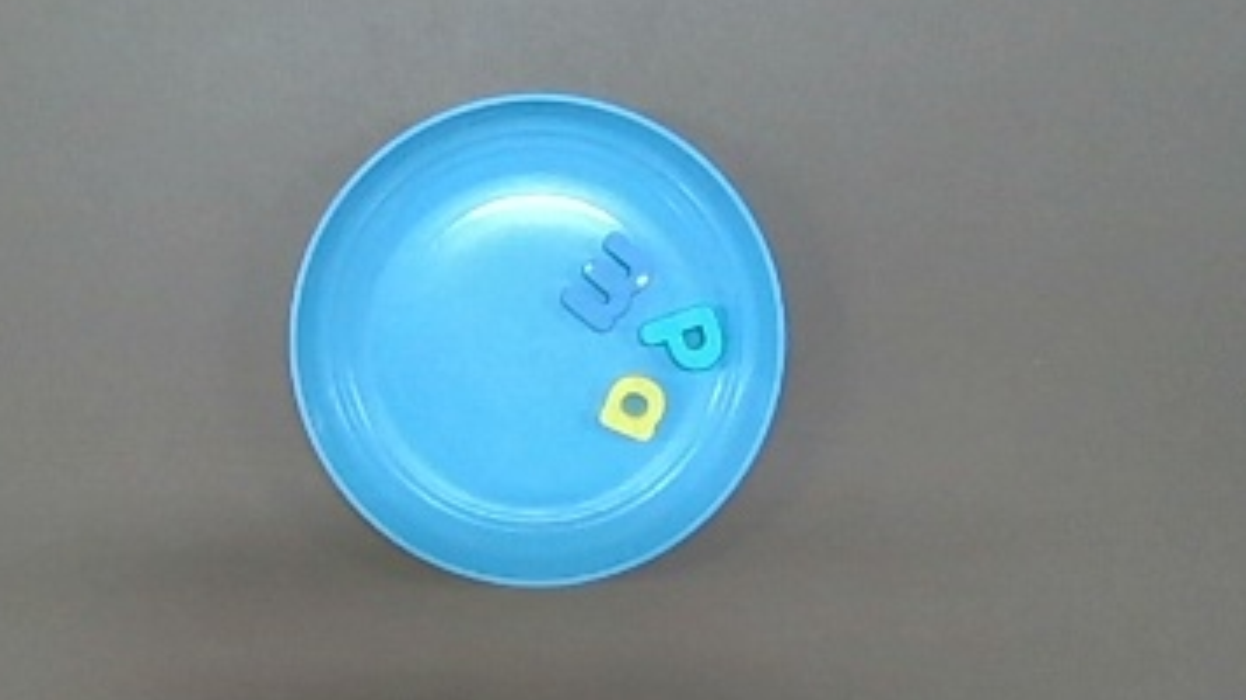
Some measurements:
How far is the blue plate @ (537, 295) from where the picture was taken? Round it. around 0.56 meters
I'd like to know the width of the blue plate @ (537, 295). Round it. around 0.20 meters
